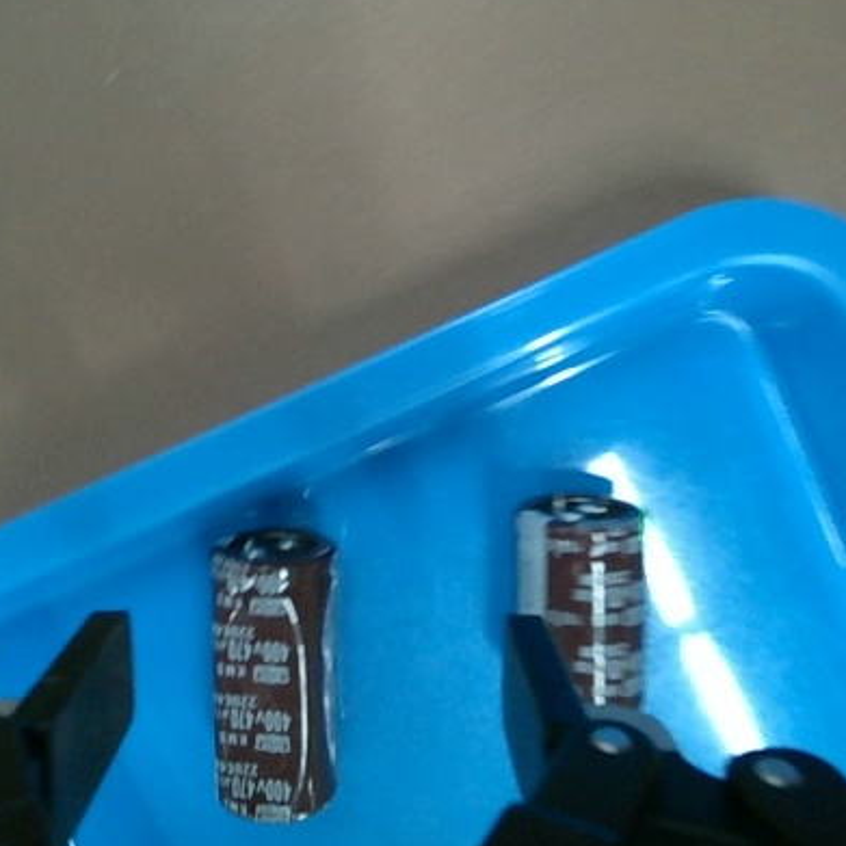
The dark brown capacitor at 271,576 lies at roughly 18.3 cm from the camera.
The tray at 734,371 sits 20.3 cm from the camera.
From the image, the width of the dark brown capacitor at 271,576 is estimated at 2.6 cm.
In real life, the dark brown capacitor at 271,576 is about 6.6 cm long.
